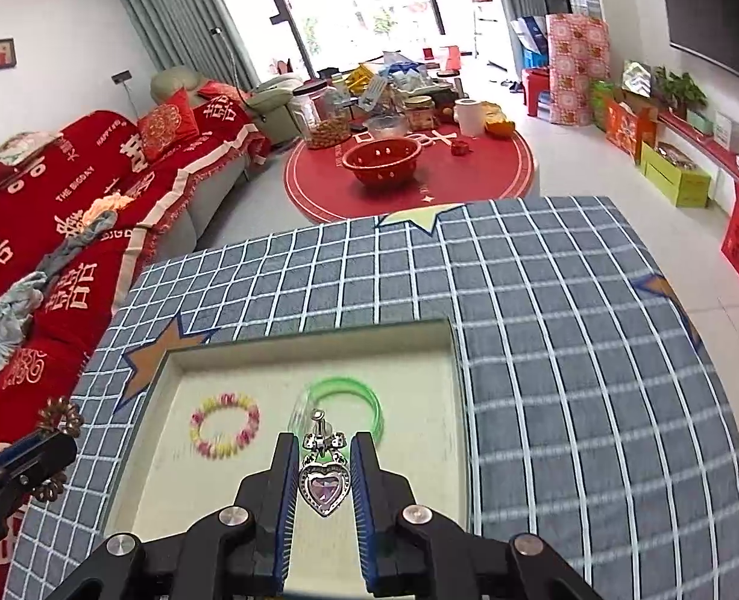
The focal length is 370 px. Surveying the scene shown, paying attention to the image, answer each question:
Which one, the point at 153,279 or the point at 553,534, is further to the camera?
the point at 153,279

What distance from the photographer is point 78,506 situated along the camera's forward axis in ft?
0.85

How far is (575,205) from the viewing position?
43.2 centimetres

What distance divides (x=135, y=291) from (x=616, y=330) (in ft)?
2.19

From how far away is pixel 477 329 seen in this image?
0.33 meters

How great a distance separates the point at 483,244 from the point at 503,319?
4.51 inches

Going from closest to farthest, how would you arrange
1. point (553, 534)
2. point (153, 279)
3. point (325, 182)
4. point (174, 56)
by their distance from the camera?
point (553, 534) < point (153, 279) < point (325, 182) < point (174, 56)

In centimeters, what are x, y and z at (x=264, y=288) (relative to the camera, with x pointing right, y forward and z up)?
(-12.7, 44.1, 1.5)

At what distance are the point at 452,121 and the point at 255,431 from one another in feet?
3.53

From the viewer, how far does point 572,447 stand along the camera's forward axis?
22.8 centimetres

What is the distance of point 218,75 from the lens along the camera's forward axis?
2.68 meters

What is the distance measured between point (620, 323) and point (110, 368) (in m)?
0.61

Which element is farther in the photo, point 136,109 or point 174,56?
point 174,56

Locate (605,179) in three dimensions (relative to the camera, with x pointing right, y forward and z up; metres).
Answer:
(1.169, 1.492, 0.626)

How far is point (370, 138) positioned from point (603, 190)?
1.13 m

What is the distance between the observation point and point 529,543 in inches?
2.34

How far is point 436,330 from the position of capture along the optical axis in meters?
0.30

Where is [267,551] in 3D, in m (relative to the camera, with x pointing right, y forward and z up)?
(-0.019, 0.060, -0.050)

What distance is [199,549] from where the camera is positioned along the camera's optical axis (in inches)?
2.14

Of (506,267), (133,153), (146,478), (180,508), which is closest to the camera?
(180,508)

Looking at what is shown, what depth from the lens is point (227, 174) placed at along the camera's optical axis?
1843mm

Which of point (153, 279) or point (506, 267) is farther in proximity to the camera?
point (153, 279)

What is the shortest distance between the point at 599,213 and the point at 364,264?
0.32 m
